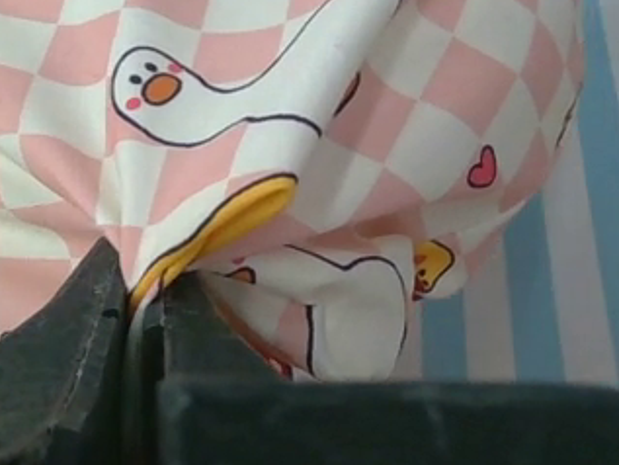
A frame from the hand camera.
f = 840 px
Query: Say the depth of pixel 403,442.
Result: 3.4 centimetres from the camera.
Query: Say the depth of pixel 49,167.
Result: 14.2 centimetres from the camera.
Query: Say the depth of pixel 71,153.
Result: 14.2 centimetres from the camera.
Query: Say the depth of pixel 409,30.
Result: 14.7 centimetres from the camera.
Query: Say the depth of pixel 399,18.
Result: 14.5 centimetres from the camera.
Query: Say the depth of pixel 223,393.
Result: 3.5 centimetres from the camera.
